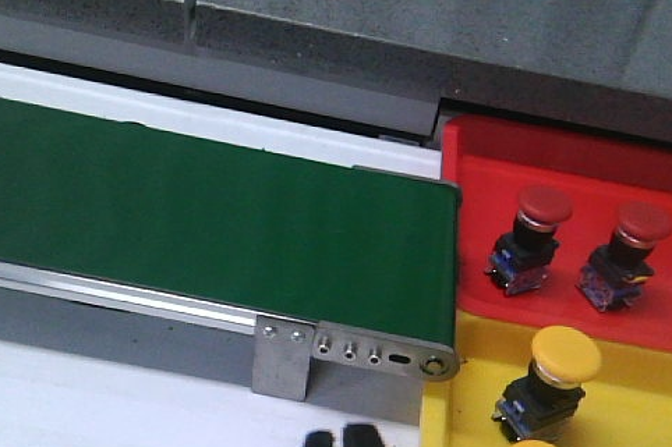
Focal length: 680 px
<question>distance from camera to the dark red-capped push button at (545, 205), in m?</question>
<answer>0.462m</answer>
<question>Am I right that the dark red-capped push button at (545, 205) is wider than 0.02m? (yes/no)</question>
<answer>Yes</answer>
